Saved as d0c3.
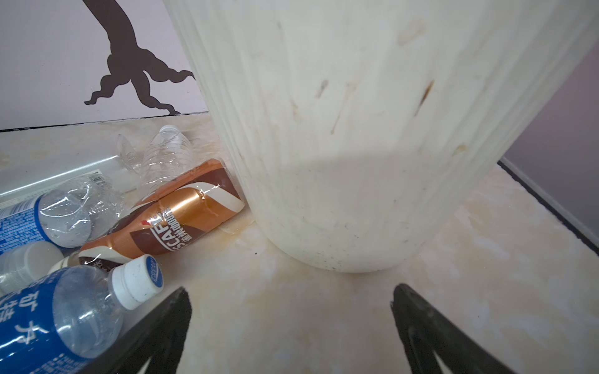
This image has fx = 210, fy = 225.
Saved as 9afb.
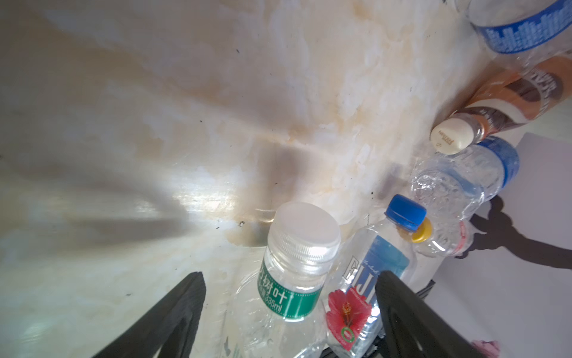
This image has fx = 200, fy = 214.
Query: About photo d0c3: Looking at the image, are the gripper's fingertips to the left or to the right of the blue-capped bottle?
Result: Right.
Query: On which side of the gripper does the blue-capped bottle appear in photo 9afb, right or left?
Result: Right.
